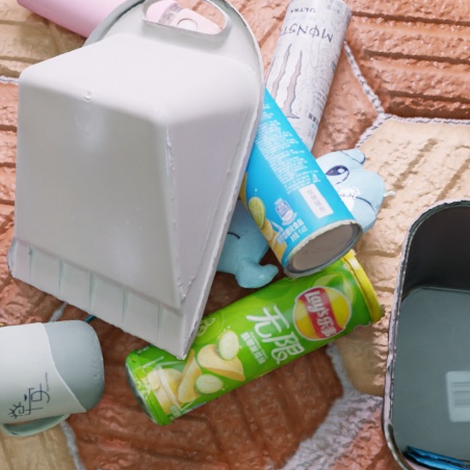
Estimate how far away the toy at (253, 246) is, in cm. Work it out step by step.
Edge pixels: (217, 268), (383, 180)
True span across the line of sight ≈ 16.4 cm
Span in pixels = √((383 - 217)² + (268 - 180)²) = 188 px
Focal length ≈ 950 px
Depth = focal length × true span / span in pixels = 950 × 16.4 / 188 = 82.9 cm
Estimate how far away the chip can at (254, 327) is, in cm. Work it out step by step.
Edge pixels: (134, 395), (369, 280)
True span across the line of sight ≈ 22.5 cm
Span in pixels = √((369 - 134)² + (395 - 280)²) = 262 px
Depth = focal length × true span / span in pixels = 950 × 22.5 / 262 = 81.6 cm
